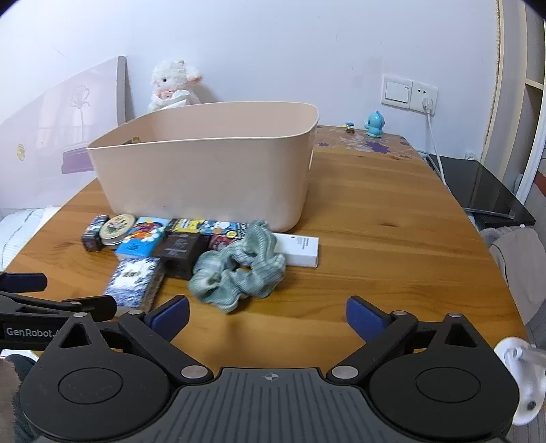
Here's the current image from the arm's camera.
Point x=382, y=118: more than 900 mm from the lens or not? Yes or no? No.
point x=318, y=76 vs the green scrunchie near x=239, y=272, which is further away Point x=318, y=76.
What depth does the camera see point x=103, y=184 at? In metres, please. 0.281 m.
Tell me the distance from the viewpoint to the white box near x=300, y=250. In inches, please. 9.7 in.
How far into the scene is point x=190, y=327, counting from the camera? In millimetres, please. 199 mm.
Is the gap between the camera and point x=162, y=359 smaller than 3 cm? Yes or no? No.
